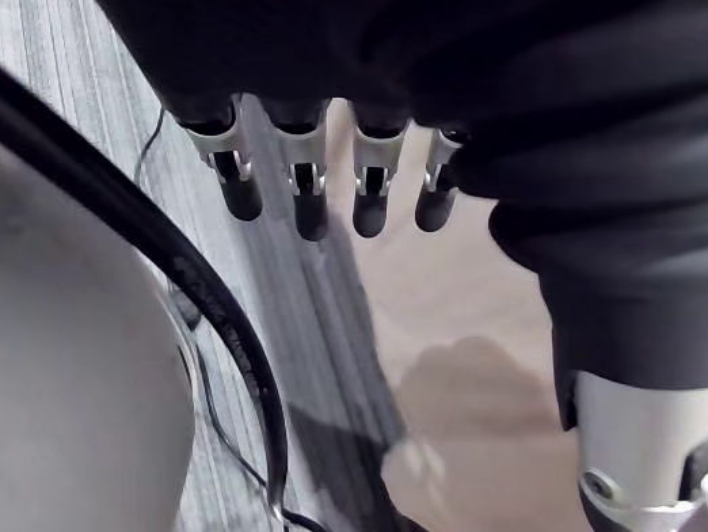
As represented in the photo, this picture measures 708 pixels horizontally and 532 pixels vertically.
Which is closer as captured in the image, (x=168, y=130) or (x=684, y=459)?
(x=684, y=459)

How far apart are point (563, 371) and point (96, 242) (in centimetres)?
15.4

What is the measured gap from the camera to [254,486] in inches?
20.95

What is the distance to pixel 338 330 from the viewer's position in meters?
0.625

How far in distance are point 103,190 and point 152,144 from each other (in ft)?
2.225

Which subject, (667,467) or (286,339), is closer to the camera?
(667,467)

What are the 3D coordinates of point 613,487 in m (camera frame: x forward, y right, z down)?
(0.075, 0.051, 0.044)

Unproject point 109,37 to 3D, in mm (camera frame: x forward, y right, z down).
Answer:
(740, -403, -378)

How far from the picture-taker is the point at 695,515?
0.163m

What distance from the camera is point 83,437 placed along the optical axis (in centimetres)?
14.0

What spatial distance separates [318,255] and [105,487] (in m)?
0.525

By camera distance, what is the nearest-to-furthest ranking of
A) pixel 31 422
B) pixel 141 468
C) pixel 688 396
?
pixel 688 396
pixel 31 422
pixel 141 468

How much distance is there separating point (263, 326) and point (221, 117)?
1.694 feet

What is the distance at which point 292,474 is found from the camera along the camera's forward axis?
0.546 m

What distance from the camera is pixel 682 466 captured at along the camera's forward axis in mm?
66

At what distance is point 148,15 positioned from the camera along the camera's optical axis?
72 millimetres

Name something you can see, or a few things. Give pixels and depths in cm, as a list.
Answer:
- striped floor (68,68): 70.3 cm

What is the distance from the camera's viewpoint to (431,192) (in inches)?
6.23
